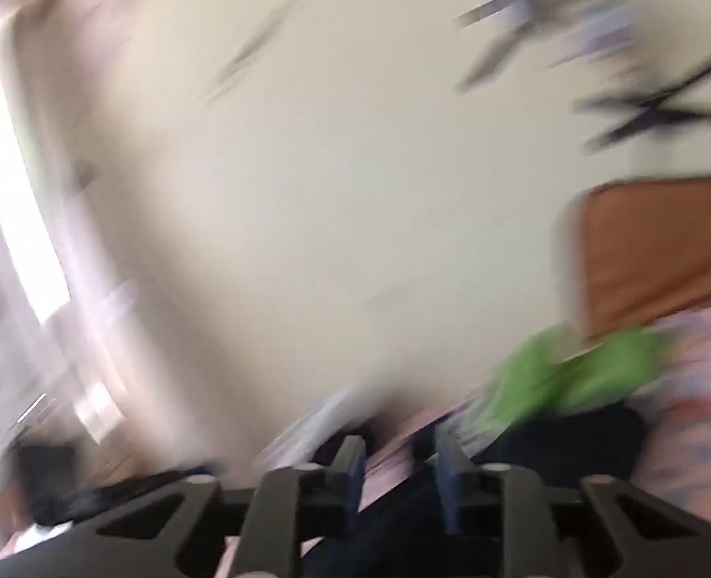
- Estimate depth: point (639, 130). Report lengths in cm.
- 45.0 cm.
- Depth comparison between point (610, 524) and point (408, 37): which is farther?
- Point (408, 37).
- Tell me the distance between the camera and point (279, 344). Report lengths in cm.
- 88.9 cm.
- Check whether the distance from the camera to point (218, 4) is below 50 cm. True or false?
- False.
- How far back from the lens is point (450, 327) (cm)?
- 65.7 cm.
- Can you measure point (218, 4) to point (279, 344) (cm)?
- 69.1 cm.
